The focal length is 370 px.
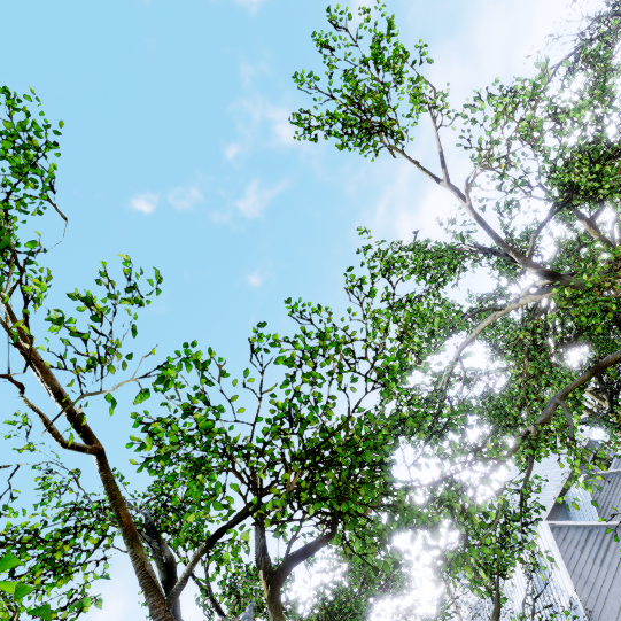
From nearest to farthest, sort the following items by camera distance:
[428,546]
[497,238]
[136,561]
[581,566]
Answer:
[428,546]
[136,561]
[497,238]
[581,566]

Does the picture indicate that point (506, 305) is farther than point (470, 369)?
Yes

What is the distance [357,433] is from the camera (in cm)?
583

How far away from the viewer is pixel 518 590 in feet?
69.7

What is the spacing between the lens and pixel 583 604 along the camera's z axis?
53.7 ft

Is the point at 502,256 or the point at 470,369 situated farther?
the point at 502,256

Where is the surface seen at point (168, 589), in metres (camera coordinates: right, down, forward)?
(-2.26, 4.39, 5.99)

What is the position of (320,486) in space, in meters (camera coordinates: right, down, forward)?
(0.14, 2.43, 5.24)

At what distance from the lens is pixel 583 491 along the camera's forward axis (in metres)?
25.0

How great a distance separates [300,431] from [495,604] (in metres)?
5.81

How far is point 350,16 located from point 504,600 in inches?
591

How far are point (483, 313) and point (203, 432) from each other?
1610cm

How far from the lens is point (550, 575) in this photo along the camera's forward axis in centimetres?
1662

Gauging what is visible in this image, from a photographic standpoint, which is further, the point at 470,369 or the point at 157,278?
the point at 470,369

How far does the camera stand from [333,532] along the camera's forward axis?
6.14 m

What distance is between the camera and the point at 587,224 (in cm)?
1010

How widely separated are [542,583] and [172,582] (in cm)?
2043

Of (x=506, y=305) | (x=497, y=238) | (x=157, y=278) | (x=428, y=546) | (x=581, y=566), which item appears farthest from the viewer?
(x=581, y=566)

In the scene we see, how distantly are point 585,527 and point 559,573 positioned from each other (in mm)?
2858

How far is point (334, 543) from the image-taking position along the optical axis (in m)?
5.15

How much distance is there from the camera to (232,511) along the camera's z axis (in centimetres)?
389

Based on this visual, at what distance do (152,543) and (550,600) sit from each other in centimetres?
2043

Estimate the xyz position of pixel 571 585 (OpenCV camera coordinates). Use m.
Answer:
(11.15, 11.76, 16.61)
